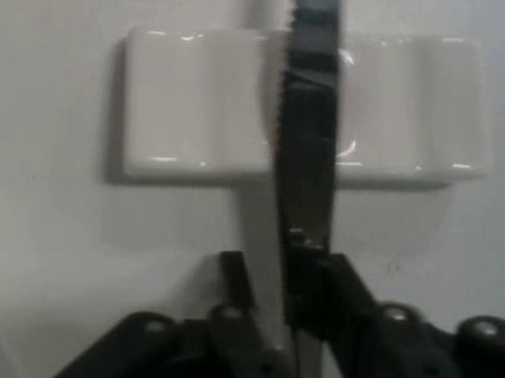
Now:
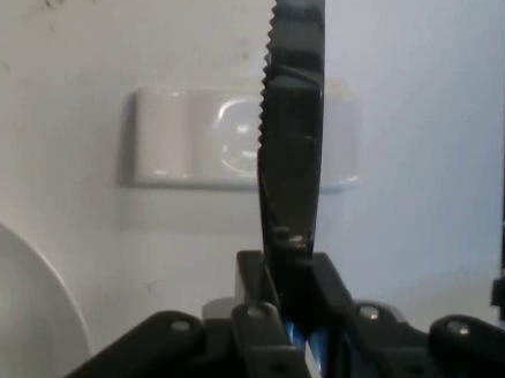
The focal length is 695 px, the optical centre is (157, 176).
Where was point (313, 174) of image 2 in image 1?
moved
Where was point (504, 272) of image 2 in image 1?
out of view
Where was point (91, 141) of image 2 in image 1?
[60, 114]
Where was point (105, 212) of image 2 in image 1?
[83, 223]
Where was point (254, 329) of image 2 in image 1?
on the gripper
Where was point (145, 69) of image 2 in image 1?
[141, 2]
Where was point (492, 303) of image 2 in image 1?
out of view
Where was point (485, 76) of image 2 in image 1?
out of view
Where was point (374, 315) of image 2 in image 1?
on the gripper
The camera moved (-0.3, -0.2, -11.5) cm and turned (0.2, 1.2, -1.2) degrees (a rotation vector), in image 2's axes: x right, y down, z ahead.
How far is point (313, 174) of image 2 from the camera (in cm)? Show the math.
Same point in image 1: it moved, so can't triangulate
Depth by eye ≈ 17.2 cm
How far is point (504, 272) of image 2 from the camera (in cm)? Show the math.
Same point in image 1: out of view, so can't triangulate
Depth by eye ≈ 35.0 cm
